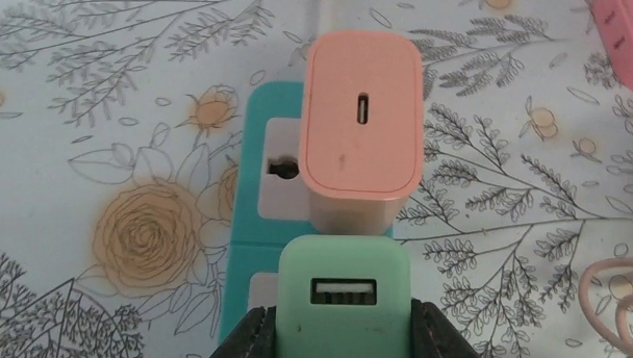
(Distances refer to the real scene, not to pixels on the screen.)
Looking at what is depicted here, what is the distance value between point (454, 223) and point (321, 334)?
9.8 centimetres

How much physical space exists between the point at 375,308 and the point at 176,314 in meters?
0.097

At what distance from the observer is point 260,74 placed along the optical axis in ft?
0.615

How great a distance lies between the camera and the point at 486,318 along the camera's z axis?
0.511 feet

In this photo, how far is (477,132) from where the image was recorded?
7.01 inches

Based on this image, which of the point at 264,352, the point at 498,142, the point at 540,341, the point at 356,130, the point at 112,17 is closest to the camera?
the point at 264,352

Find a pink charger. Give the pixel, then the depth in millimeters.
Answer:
(363,127), 100 millimeters

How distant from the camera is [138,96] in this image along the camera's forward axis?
18.5cm

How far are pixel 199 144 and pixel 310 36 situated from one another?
0.066 metres

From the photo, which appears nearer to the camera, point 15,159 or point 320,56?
point 320,56

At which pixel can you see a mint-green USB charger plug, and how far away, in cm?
[343, 273], 8.7 cm

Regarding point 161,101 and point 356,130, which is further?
point 161,101

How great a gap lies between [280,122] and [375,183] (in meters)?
0.057

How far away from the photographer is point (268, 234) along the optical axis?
13.3 centimetres

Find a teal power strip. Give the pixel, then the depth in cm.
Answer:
(273, 101), 14.8 cm

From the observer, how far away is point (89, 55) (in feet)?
0.629

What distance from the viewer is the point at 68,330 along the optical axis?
15.7 centimetres

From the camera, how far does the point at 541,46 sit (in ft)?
0.626

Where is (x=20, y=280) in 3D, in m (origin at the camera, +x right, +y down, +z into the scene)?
(-0.105, 0.036, 0.162)

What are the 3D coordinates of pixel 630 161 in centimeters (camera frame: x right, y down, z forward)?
(12.5, -0.7, 17.3)
